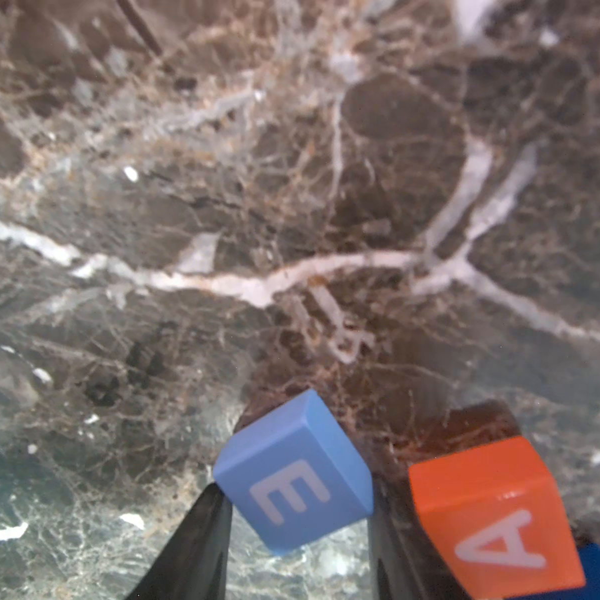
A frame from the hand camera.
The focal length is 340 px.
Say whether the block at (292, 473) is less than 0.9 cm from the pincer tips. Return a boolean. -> False
